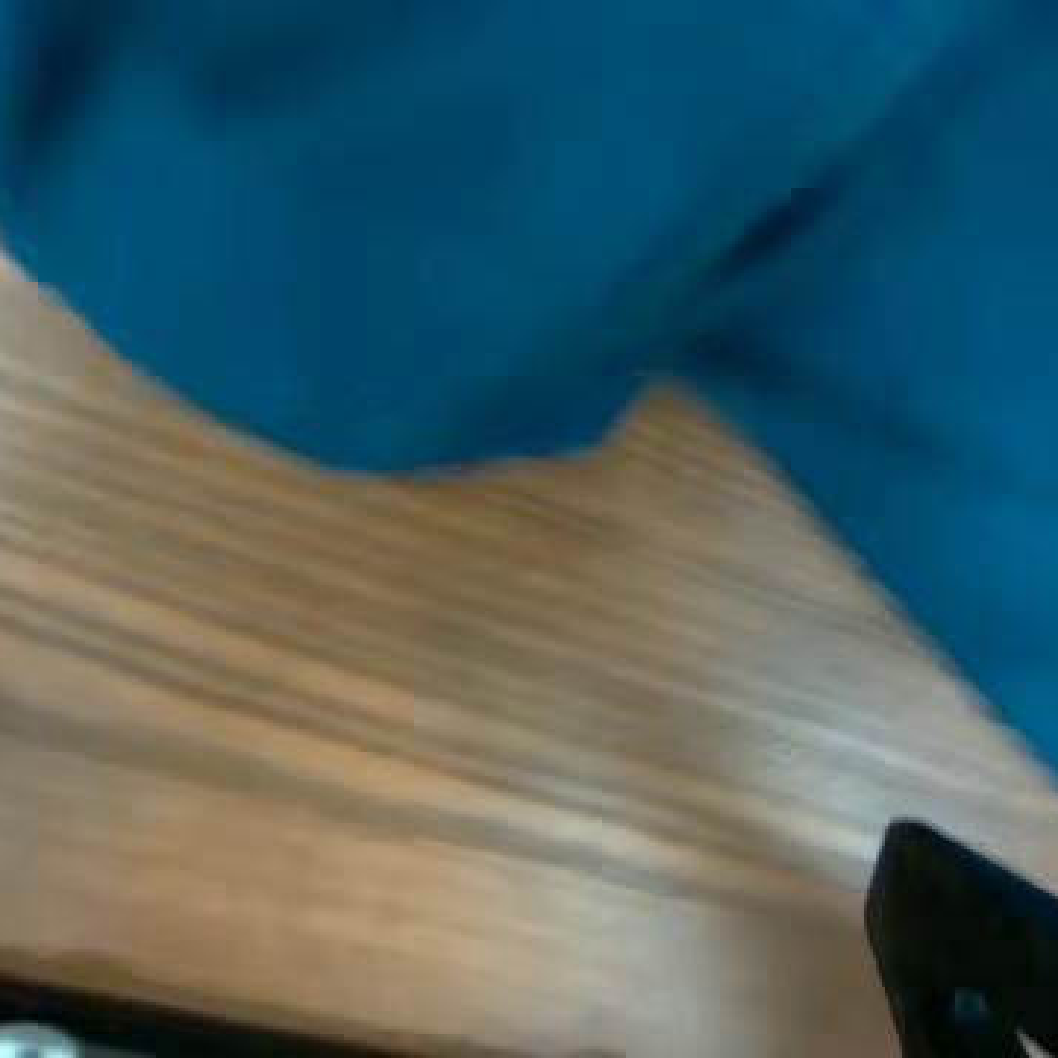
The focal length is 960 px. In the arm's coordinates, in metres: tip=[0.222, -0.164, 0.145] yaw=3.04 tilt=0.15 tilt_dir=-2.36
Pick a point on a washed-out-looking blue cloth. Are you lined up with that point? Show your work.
Washed-out-looking blue cloth: pixel (953, 221)
Spot straight below the gripper: (354, 461)
Error right in the image ≈ 0.137 m
Error up in the image ≈ 0.058 m
Image right, in the arm's axes = (cos(yaw), sin(yaw)) = (cos(3.04), sin(3.04)) = (-0.995, 0.101)
Image up, in the arm's axes = (-sin(yaw), cos(yaw)) = (-0.101, -0.995)
Move = error right · image right + error up · image up = 0.137 · (-0.995, 0.101) + 0.058 · (-0.101, -0.995) = (-0.142, -0.044) m
Target = tip + move = (0.222, -0.164) + (-0.142, -0.044) = (0.080, -0.208) m
Distance to move = √((-0.142)² + (-0.044)²) = 0.149 m
Lined up (within 0.02 m)? 0.149 ≥ 0.02, so no
